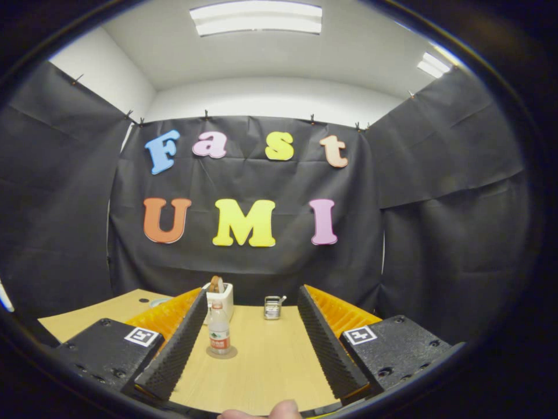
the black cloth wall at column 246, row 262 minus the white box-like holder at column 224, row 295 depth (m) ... 0.349
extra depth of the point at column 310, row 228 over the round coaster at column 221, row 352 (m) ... 0.649
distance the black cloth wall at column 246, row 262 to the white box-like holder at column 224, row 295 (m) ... 0.352
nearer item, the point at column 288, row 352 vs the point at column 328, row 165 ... point at column 288, row 352
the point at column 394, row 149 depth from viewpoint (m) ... 1.013
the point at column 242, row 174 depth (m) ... 1.104
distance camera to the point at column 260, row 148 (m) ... 1.170
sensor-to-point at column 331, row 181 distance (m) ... 1.133
